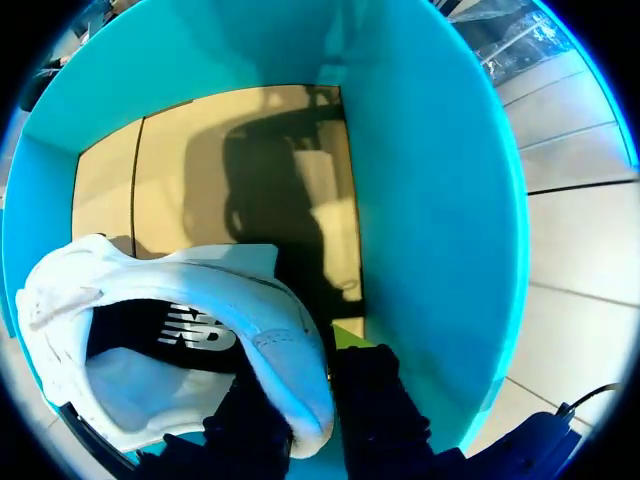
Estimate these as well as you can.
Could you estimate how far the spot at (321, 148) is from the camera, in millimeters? 165 mm
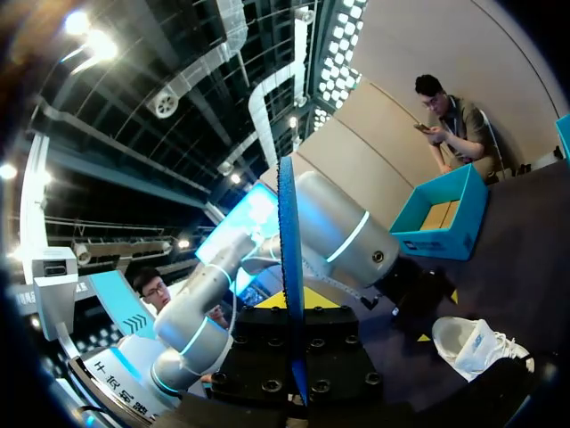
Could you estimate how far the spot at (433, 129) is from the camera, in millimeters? 802 mm
